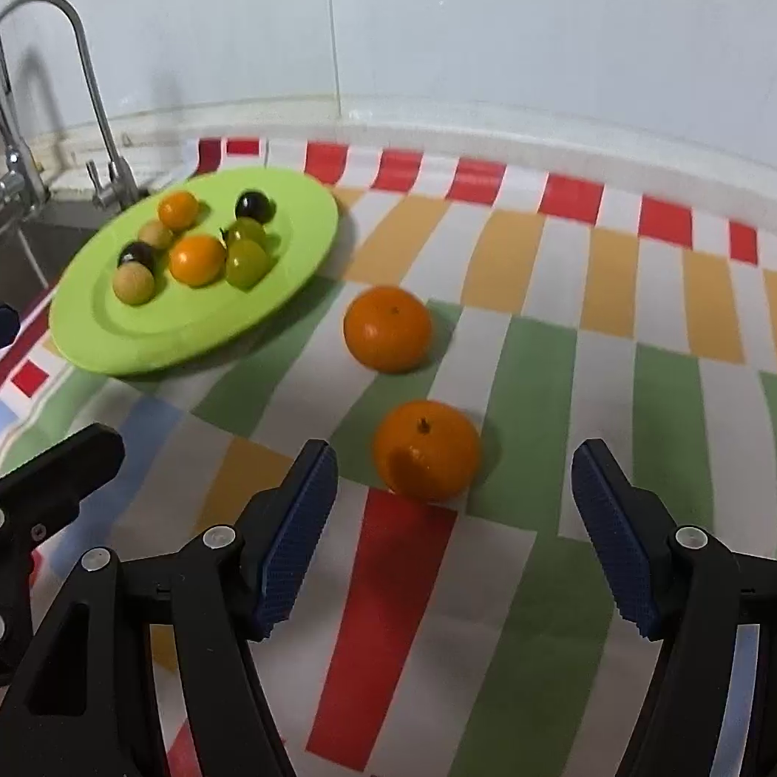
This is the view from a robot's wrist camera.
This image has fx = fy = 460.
Input: Planning a pinch grasp: is the orange fruit seen at (388, 324) narrower than the 2 cm finger gap?
Output: Nope
Input: Range to the green plate seen at (100, 334) in centimeters? Reply in plain English.
Output: Close to 21.5 cm.
Input: How far does the camera sit from the striped cloth seen at (758, 381) in centimeters? Reply in plain English.
Output: It's roughly 21.1 cm from the lens.
Input: Distance of the dark fruit seen at (253, 204) from the lens in centimeters? Reply in plain English.
Output: 28.9 cm from the camera.
